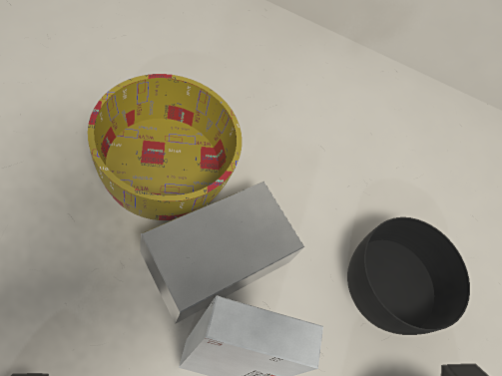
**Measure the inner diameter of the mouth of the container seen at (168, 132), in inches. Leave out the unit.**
4.4

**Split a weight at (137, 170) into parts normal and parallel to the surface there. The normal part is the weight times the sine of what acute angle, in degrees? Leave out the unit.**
90

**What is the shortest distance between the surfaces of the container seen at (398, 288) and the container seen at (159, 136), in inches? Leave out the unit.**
4.9

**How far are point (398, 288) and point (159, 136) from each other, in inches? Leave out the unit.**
10.1

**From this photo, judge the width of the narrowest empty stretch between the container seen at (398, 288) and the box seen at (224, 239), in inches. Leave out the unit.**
1.9

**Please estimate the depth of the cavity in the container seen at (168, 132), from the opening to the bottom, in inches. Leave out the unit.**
2.0

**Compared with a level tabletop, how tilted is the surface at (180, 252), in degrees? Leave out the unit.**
0

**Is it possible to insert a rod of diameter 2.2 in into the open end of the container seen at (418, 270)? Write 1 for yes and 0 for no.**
1

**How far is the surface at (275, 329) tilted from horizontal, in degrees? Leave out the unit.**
0

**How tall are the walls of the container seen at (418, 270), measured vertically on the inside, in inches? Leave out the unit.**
1.6

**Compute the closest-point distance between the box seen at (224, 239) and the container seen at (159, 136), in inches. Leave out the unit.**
0.2

